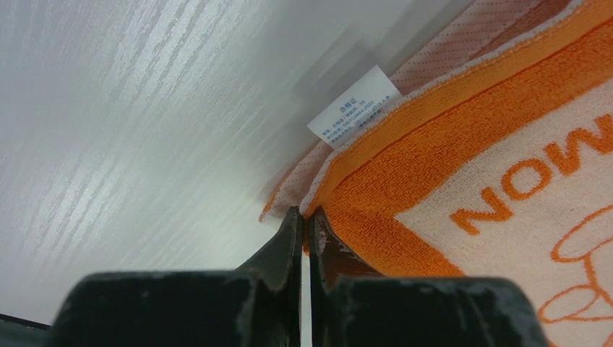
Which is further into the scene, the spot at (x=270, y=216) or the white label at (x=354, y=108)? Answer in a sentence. Comparing how far the spot at (x=270, y=216) and the white label at (x=354, y=108) are from the camera, the farther is the spot at (x=270, y=216).
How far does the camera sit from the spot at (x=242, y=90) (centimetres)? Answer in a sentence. The spot at (x=242, y=90) has a depth from the camera of 12.4 centimetres.
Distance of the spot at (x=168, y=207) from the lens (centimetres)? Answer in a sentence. The z-distance from the camera to the spot at (x=168, y=207) is 15.3 centimetres.
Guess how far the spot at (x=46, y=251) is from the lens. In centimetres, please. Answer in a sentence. From the lens, the spot at (x=46, y=251) is about 16.1 centimetres away.
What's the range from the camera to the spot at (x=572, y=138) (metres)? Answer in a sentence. From the lens, the spot at (x=572, y=138) is about 0.135 metres away.
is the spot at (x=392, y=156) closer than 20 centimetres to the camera yes
